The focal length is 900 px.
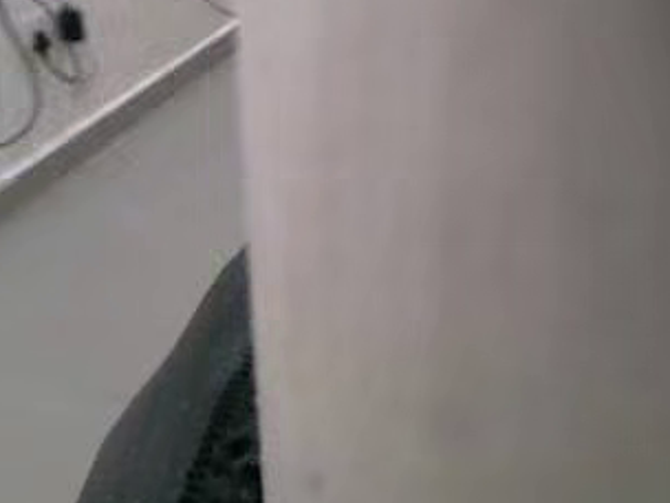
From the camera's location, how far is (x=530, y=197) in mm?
54

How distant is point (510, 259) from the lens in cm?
5.6

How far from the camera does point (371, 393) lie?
2.42 inches

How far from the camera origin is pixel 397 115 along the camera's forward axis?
55 mm

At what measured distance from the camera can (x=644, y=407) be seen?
0.06 metres

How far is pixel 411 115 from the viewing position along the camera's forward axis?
55 mm

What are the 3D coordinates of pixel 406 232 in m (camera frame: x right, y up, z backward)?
(0.005, 0.001, -0.057)

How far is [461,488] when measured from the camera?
0.06m

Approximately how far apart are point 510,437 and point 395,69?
0.081ft

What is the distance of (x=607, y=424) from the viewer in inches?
2.24

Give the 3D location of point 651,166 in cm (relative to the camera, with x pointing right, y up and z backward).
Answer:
(1.9, 0.5, -5.3)

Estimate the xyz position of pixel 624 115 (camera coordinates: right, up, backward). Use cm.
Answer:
(1.8, 0.8, -5.2)

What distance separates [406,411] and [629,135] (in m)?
0.02

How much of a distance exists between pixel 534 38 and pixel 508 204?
0.01 metres

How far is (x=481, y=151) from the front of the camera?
5.4cm

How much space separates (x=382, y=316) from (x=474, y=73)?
1.7 cm
